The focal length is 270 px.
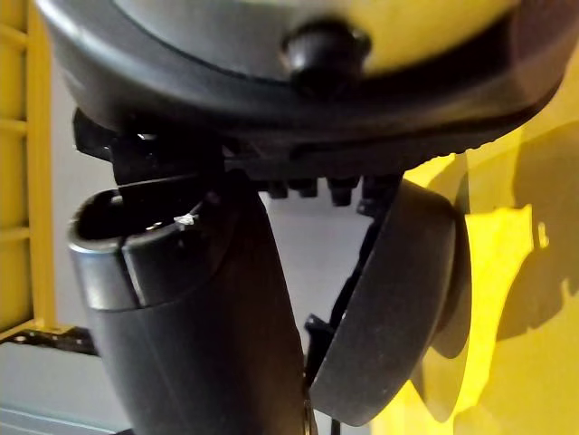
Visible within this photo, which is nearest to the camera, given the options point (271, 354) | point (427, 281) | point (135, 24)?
point (135, 24)

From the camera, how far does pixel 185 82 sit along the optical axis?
2.00 inches

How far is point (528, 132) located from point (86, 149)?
134 millimetres

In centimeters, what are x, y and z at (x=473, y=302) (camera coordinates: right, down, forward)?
(6.8, 3.1, 10.5)

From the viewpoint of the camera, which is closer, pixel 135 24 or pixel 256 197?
pixel 135 24

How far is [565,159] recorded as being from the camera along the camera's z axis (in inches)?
2.80

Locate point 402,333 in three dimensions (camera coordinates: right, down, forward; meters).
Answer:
(0.041, 0.044, 0.106)

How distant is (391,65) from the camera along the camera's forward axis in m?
0.05

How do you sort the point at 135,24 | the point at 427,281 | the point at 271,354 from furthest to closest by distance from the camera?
the point at 427,281, the point at 271,354, the point at 135,24

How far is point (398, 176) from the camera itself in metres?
0.09

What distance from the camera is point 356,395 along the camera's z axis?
0.11 meters

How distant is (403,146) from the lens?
67mm

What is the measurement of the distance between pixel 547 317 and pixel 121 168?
0.12 meters

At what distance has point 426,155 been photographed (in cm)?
7.3

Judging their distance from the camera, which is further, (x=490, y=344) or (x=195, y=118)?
(x=490, y=344)

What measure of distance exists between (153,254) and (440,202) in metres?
0.11

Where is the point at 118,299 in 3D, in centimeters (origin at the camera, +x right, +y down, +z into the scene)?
(-3.4, 1.5, 5.3)

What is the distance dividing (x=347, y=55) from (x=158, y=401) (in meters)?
0.08

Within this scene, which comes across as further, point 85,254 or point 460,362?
point 460,362

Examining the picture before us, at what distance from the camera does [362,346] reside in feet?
0.35

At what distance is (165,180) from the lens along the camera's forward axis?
2.33 inches

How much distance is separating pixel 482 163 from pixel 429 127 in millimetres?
63

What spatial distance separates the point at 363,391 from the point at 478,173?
0.321ft
